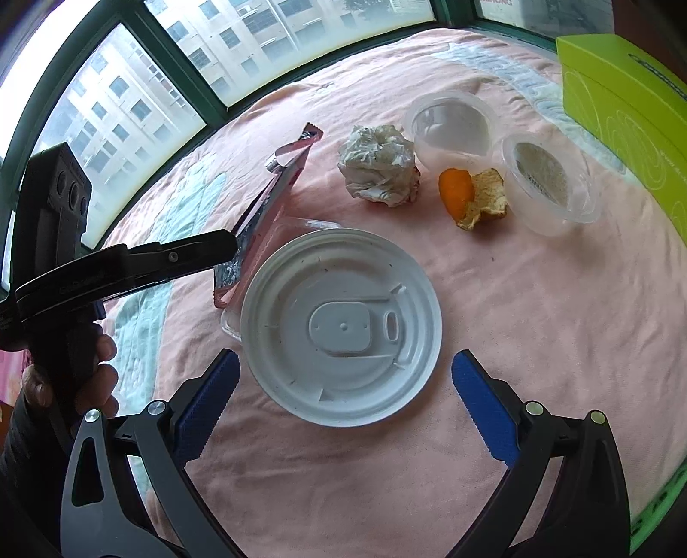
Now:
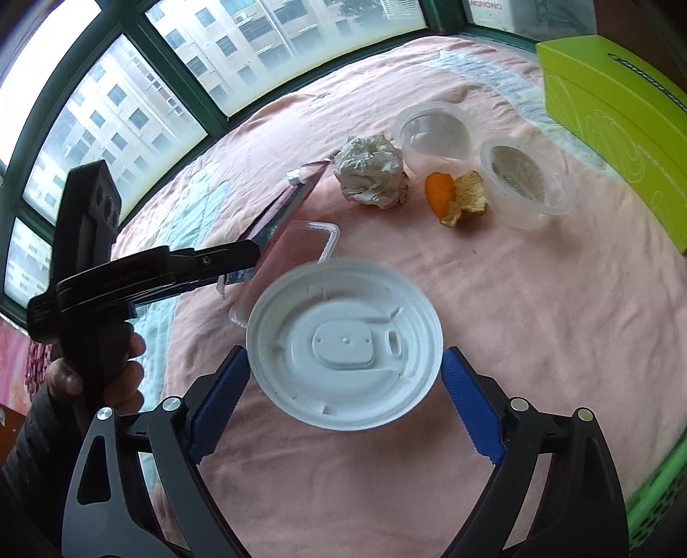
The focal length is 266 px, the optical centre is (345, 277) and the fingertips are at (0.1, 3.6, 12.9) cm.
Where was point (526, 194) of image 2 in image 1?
[551, 197]
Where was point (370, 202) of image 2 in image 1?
[378, 199]
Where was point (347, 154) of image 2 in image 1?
[353, 145]
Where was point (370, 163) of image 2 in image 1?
[379, 156]
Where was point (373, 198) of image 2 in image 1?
[381, 194]
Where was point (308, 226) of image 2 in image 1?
[308, 225]
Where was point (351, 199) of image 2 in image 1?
[356, 195]
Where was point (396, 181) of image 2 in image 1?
[407, 176]
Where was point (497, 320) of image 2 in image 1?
[516, 338]
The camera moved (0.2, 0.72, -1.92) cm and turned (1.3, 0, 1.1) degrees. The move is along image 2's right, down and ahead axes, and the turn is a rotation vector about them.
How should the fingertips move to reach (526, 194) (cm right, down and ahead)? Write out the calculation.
Match in image 1: (551, 197)
Lens distortion: too large to triangulate
Estimated depth ≈ 13.6 cm
Right of the camera ≈ 11.7 cm
Down from the camera ≈ -5.3 cm
From the fingertips = (right, down, depth) − fingertips = (11.7, -5.3, 13.6) − (0.1, 3.6, 12.9) = (11.6, -8.9, 0.7) cm
Between the fingers? no
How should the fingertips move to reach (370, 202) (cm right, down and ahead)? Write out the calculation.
Match in image 1: (378, 199)
Lens distortion: small
Without the rotation = (378, 199) rotated by (-1.3, 0, -1.1) degrees = (376, 205)
Disparity in x = 376 − 370 = 6 px, too small to triangulate
Estimated depth ≈ 18.1 cm
Right of the camera ≈ 1.7 cm
Down from the camera ≈ -5.3 cm
From the fingertips = (right, down, depth) − fingertips = (1.7, -5.3, 18.1) − (0.1, 3.6, 12.9) = (1.6, -8.9, 5.2) cm
Between the fingers? no
